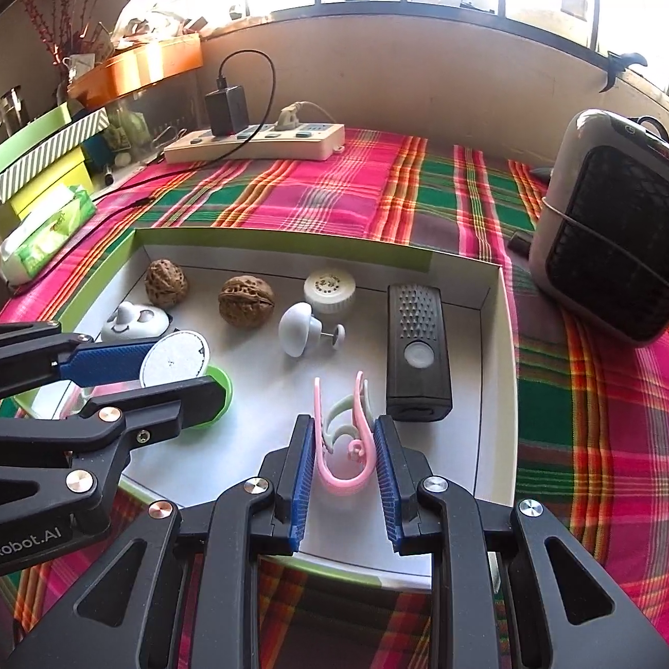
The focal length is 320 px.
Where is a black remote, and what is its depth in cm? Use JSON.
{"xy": [419, 382], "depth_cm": 12.3}
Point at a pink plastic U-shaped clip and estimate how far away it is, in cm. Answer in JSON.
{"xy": [338, 486], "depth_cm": 10.3}
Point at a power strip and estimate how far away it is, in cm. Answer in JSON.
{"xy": [310, 140], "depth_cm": 28.9}
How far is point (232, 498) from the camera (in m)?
0.072
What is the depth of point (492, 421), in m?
0.118
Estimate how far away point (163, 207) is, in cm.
27.0
